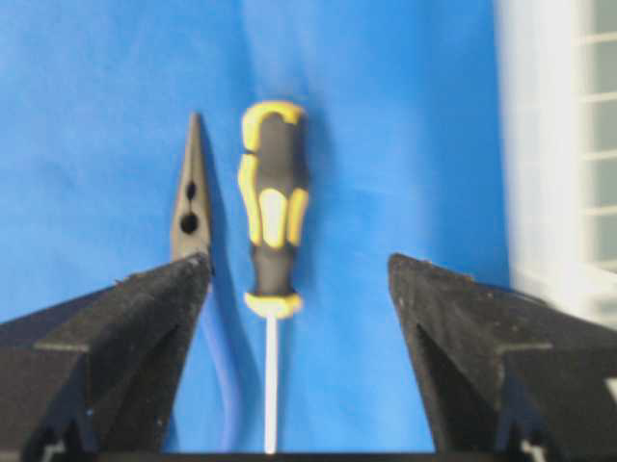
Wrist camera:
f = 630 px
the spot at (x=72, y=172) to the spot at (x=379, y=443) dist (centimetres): 17.6
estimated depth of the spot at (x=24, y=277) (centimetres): 27.8
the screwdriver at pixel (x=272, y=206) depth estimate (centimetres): 23.6
